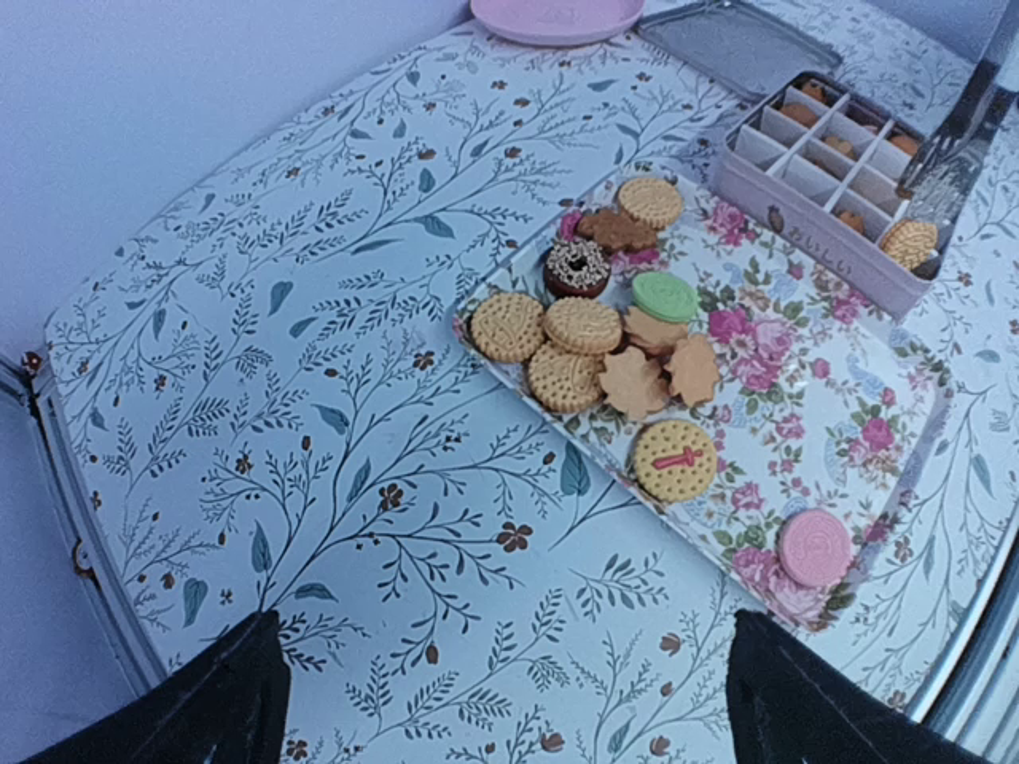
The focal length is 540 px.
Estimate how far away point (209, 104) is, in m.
0.422
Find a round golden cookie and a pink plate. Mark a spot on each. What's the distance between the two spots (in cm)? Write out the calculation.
Round golden cookie: at (674, 452), depth ≈ 29.3 cm
Pink plate: at (532, 23), depth ≈ 52.1 cm
Offset in the image plane ≈ 44.2 cm
Depth offset = 52.1 - 29.3 = 22.8 cm
Total distance = √(offset in the image plane² + depth offset²) = √(44.2² + 22.8²) = 49.7 cm
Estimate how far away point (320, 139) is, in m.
0.466
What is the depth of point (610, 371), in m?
0.302
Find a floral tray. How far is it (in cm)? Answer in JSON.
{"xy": [830, 428], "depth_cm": 29.3}
